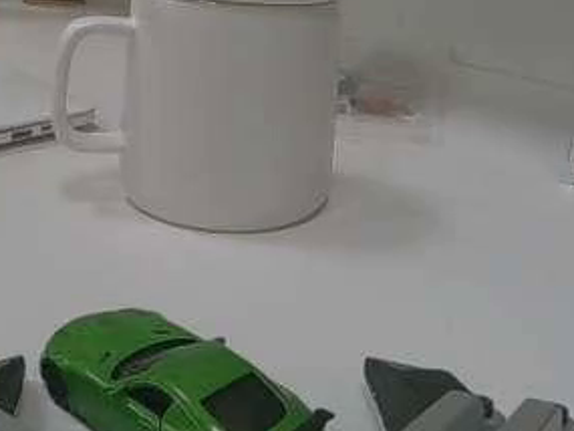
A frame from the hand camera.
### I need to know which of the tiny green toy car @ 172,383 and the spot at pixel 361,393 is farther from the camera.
The spot at pixel 361,393 is the farther one.

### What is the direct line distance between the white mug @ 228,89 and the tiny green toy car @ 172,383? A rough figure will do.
That's roughly 14 cm.

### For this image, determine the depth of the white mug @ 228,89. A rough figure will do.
It's about 29 cm away.

